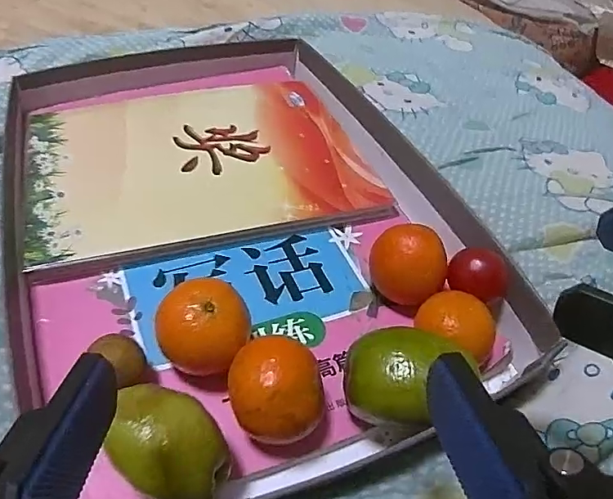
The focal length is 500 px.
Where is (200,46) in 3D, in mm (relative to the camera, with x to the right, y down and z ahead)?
(-79, -153, 351)

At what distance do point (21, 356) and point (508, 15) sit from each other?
145.6cm

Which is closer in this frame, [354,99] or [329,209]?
[329,209]

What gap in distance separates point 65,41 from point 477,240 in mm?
383

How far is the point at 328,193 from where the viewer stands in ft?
0.93

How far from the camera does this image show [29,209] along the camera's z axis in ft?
0.79

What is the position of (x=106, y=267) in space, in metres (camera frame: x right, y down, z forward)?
(-0.098, 0.009, 0.233)

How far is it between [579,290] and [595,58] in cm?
154.7

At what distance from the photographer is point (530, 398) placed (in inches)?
8.45

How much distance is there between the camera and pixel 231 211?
26.3 centimetres

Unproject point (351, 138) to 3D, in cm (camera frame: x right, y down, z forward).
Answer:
(3.0, -7.2, 32.4)

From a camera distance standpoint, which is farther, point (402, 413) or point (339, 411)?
point (339, 411)

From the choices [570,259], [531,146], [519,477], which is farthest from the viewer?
[531,146]

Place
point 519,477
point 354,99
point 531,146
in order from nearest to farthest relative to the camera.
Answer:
1. point 519,477
2. point 354,99
3. point 531,146

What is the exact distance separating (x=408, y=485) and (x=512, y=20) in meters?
1.41

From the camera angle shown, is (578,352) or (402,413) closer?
(402,413)

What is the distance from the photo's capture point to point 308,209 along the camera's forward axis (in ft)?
0.89

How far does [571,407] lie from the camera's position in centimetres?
20.3

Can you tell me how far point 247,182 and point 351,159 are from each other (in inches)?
2.76

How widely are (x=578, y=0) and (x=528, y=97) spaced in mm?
1205

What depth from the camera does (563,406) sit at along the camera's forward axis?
206 mm

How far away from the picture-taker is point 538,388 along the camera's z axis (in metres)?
0.22

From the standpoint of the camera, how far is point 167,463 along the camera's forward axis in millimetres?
148
